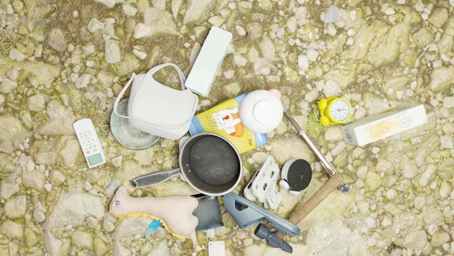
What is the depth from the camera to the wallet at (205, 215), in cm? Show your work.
Edge pixels: (201, 193), (209, 229)
True size parallel to the image plane ≈ 11.3 cm
Apparent size = √((209 - 201)² + (229 - 193)²) = 37 px
Focal length ≈ 330 px
Depth = focal length × true size / apparent size = 330 × 11.3 / 37 = 100.8 cm
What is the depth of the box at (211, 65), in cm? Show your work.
Edge pixels: (222, 28), (194, 93)
True size parallel to the image plane ≈ 19.9 cm
Apparent size = √((222 - 194)² + (93 - 28)²) = 71 px
Depth = focal length × true size / apparent size = 330 × 19.9 / 71 = 92.5 cm
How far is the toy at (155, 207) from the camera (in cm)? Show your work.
Edge pixels: (116, 191), (197, 225)
True size parallel to the image plane ≈ 25.7 cm
Apparent size = √((197 - 116)² + (225 - 191)²) = 88 px
Depth = focal length × true size / apparent size = 330 × 25.7 / 88 = 96.4 cm
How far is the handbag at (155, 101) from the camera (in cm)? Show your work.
Edge pixels: (119, 93), (188, 128)
True size parallel to the image plane ≈ 21.6 cm
Apparent size = √((188 - 119)² + (128 - 93)²) = 77 px
Depth = focal length × true size / apparent size = 330 × 21.6 / 77 = 92.6 cm
